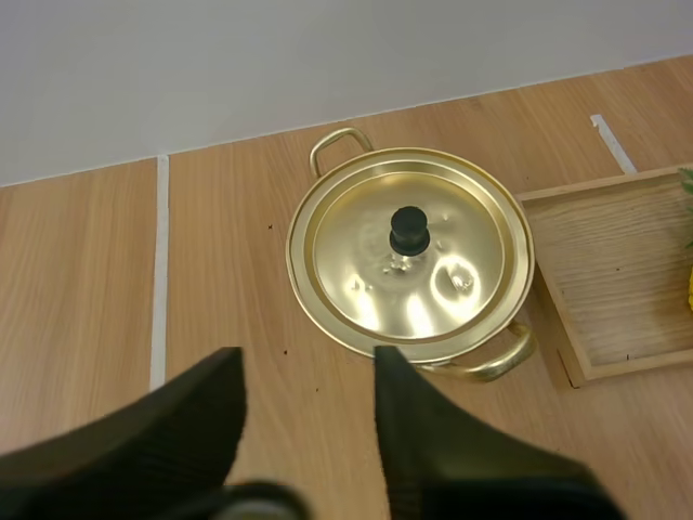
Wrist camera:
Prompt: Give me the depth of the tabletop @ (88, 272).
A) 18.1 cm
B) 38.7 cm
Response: B

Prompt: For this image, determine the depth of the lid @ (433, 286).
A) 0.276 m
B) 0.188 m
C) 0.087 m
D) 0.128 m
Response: A

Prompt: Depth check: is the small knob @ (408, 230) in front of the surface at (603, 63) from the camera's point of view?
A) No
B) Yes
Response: B

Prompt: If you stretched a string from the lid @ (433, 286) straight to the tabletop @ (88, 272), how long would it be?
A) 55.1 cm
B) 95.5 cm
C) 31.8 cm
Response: C

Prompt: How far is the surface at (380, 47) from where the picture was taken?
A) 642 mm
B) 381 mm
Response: B

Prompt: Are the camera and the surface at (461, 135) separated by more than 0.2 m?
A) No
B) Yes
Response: B

